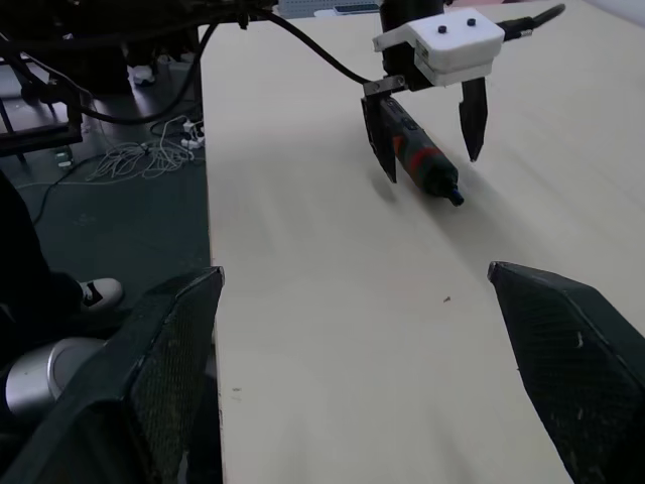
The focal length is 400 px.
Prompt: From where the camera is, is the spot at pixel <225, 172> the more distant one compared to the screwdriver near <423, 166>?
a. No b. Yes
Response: b. Yes

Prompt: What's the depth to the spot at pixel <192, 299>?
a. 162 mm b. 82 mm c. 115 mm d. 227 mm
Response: b. 82 mm

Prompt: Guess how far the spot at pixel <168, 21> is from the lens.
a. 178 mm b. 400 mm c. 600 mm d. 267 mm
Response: d. 267 mm

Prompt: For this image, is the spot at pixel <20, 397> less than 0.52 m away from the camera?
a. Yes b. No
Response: a. Yes

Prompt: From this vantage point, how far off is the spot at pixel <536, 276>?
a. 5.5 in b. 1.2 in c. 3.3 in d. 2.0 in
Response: c. 3.3 in

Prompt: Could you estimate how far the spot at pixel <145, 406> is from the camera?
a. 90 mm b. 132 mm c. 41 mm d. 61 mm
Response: d. 61 mm

